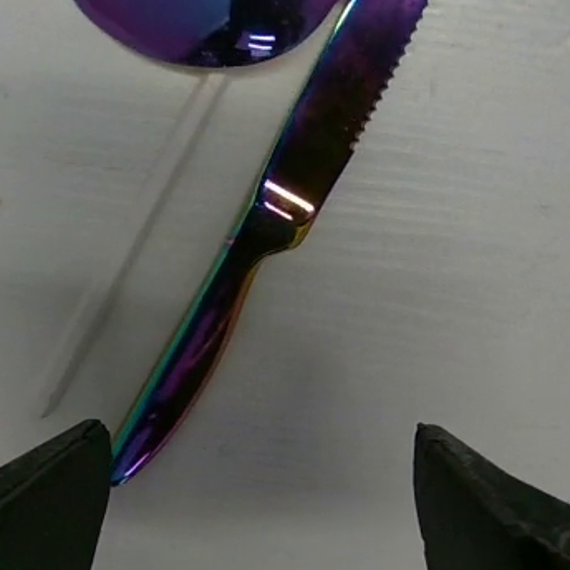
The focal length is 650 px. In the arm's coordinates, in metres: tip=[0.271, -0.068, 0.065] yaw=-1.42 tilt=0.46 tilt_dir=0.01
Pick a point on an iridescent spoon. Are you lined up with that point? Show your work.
Iridescent spoon: at (207, 14)
Spot straight below the gripper: (254, 340)
Offset right in the picture: about -0.010 m
Offset up in the picture: about 0.089 m
Picture right, in the arm's axes = (cos(yaw), sin(yaw)) = (cos(-1.42), sin(-1.42)) = (0.150, -0.989)
Picture up, in the arm's axes = (-sin(yaw), cos(yaw)) = (0.989, 0.150)
Move = offset right * picture right + offset up * picture up = -0.010 * (0.150, -0.989) + 0.089 * (0.989, 0.150) = (0.087, 0.023) m
New position = tip + move = (0.271, -0.068) + (0.087, 0.023) = (0.358, -0.045) m
Length of the move = sqrt(0.087^2 + 0.023^2) = 0.090 m
Lined up (within 0.02 m)? 0.090 >= 0.02, so no
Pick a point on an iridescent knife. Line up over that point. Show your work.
Iridescent knife: at (367, 43)
Spot straight below the gripper: (254, 340)
Offset right in the picture: about 0.031 m
Offset up in the picture: about 0.082 m
Picture right, in the arm's axes = (cos(yaw), sin(yaw)) = (cos(-1.42), sin(-1.42)) = (0.150, -0.989)
Picture up, in the arm's axes = (-sin(yaw), cos(yaw)) = (0.989, 0.150)
Move = offset right * picture right + offset up * picture up = 0.031 * (0.150, -0.989) + 0.082 * (0.989, 0.150) = (0.086, -0.018) m
New position = tip + move = (0.271, -0.068) + (0.086, -0.018) = (0.357, -0.086) m
Length of the move = sqrt(0.086^2 + (-0.018)^2) = 0.088 m
Lined up before the move (within 0.02 m)? 0.088 >= 0.02, so no
